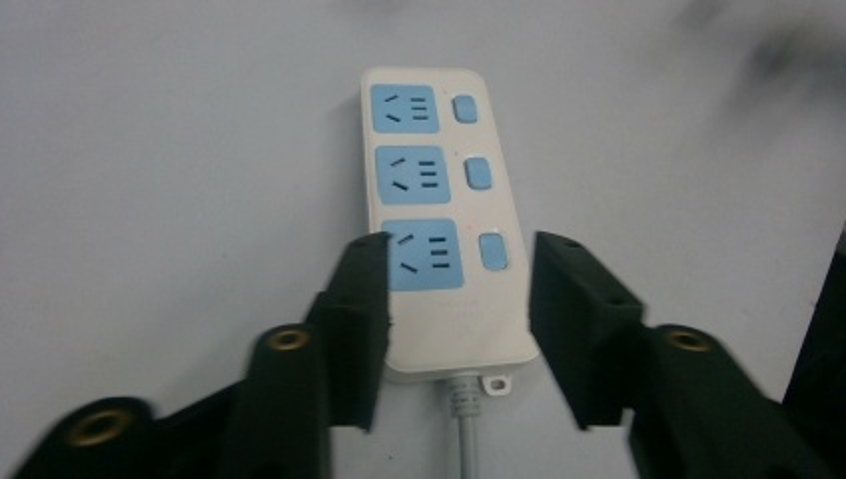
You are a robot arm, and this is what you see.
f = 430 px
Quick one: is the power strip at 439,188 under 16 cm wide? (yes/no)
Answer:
Yes.
